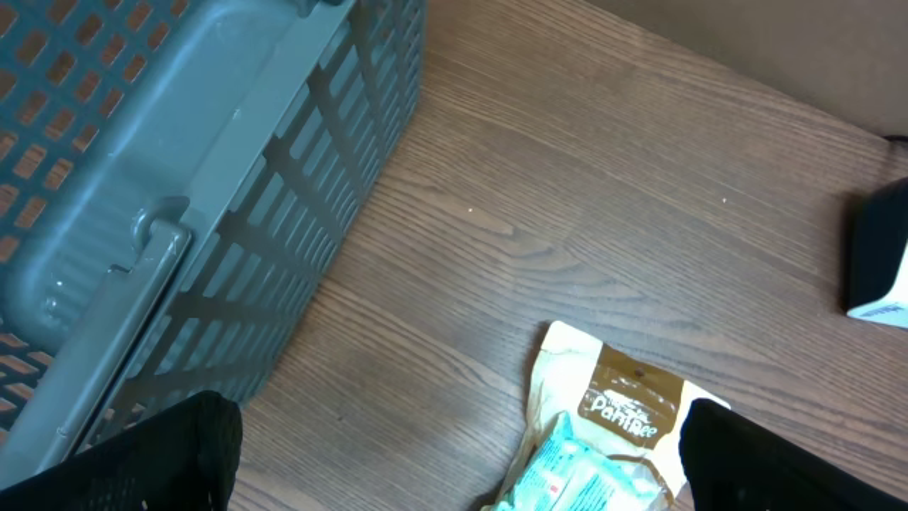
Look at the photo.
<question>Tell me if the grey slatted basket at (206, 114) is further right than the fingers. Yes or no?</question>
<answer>No.</answer>
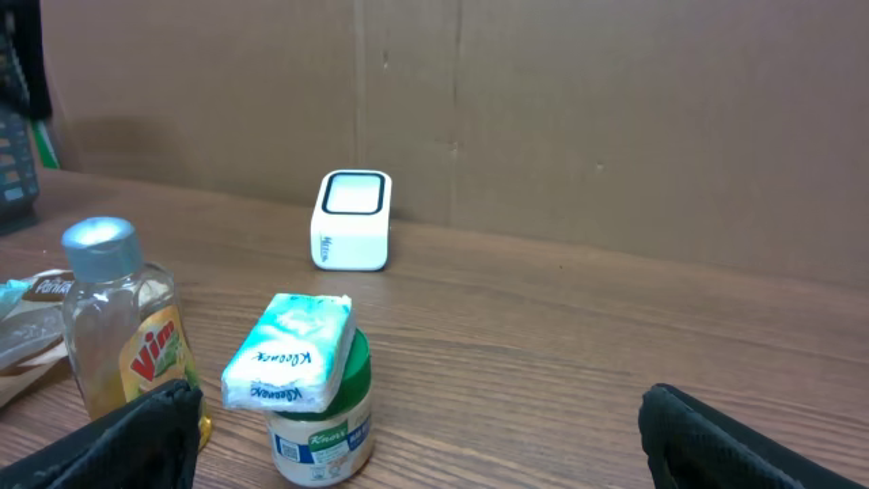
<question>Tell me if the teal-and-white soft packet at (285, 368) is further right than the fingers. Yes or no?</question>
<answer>No.</answer>
